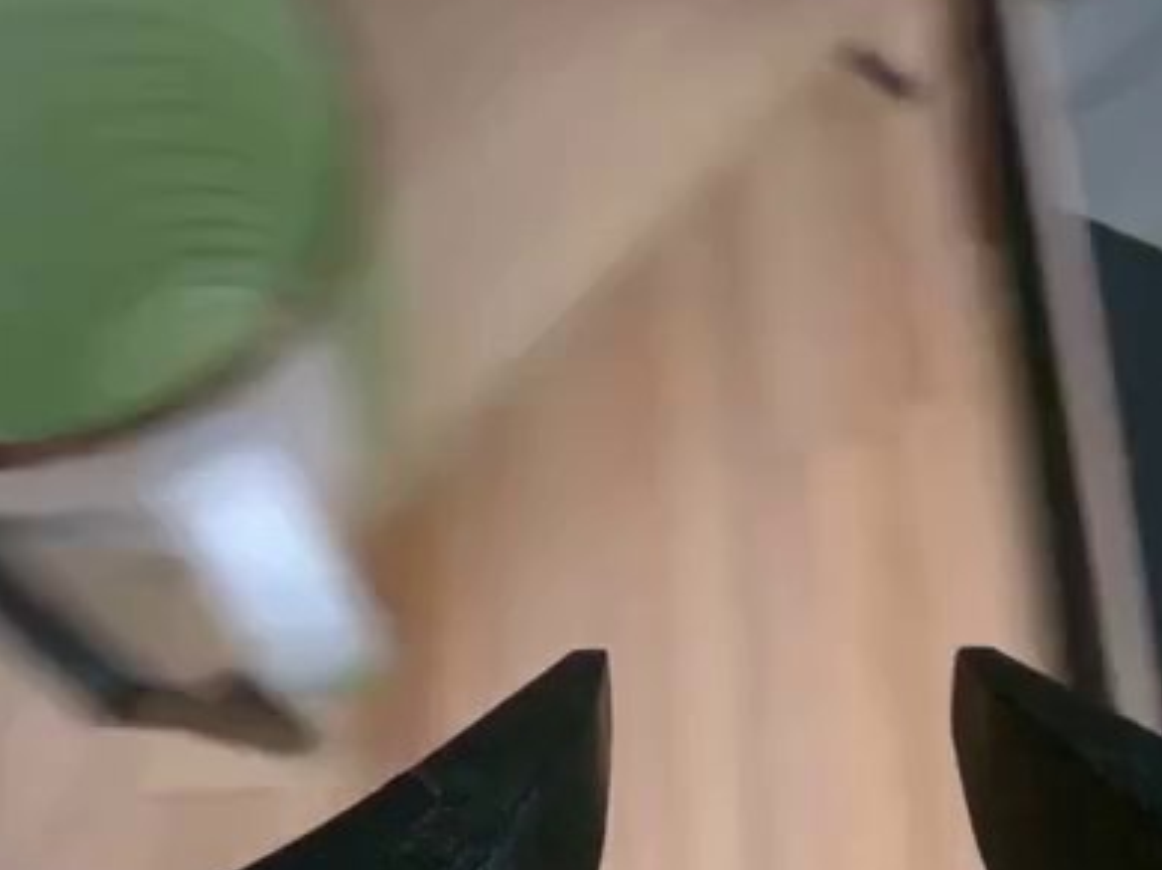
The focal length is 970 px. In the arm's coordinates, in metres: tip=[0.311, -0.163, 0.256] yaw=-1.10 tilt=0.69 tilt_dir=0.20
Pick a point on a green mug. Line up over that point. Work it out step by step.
Green mug: at (40, 198)
Going straight down, the gripper lands at: (574, 778)
Offset right in the image ~ -0.114 m
Offset up in the image ~ 0.086 m
Image right, in the arm's axes = (cos(yaw), sin(yaw)) = (cos(-1.10), sin(-1.10)) = (0.454, -0.891)
Image up, in the arm's axes = (-sin(yaw), cos(yaw)) = (0.891, 0.454)
Move = offset right * image right + offset up * image up = -0.114 * (0.454, -0.891) + 0.086 * (0.891, 0.454) = (0.025, 0.141) m
Goal = tip + move = (0.311, -0.163) + (0.025, 0.141) = (0.336, -0.022) m
Length of the move = sqrt(0.025**2 + 0.141**2) = 0.143 m
Already lined up (within 0.02 m)? 0.143 >= 0.02, so no
